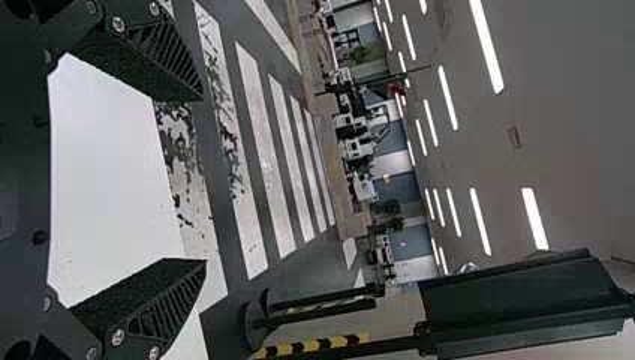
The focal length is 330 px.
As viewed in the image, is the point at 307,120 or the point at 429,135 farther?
the point at 429,135

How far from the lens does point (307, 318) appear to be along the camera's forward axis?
216.7cm

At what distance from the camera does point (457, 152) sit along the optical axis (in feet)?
21.697

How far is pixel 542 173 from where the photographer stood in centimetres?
330.8

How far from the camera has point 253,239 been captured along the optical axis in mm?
2665

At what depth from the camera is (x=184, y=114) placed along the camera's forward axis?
209.6cm

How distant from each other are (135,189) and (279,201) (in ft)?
9.829

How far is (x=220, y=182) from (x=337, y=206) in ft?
15.383

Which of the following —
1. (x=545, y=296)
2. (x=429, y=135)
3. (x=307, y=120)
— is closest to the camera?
(x=545, y=296)

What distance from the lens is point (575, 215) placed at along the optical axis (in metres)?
2.890

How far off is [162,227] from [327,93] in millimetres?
6638

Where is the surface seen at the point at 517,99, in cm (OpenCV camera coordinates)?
(210.2, -85.1, 348.6)

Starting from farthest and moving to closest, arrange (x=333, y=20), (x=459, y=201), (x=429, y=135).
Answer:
(x=333, y=20) > (x=429, y=135) > (x=459, y=201)

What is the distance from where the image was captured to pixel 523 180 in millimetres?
3807

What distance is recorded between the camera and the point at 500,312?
1318mm

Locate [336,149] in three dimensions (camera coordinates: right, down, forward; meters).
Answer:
(0.334, -0.724, 8.049)

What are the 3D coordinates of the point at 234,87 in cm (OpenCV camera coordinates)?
(-81.8, -84.1, 300.8)

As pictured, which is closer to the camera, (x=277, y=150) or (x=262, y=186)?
(x=262, y=186)

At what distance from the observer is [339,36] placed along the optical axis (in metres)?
14.270

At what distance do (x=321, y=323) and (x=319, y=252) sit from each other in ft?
6.702

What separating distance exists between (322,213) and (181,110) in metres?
3.715

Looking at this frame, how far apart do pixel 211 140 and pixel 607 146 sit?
111.63 inches

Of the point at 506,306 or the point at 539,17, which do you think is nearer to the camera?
the point at 506,306
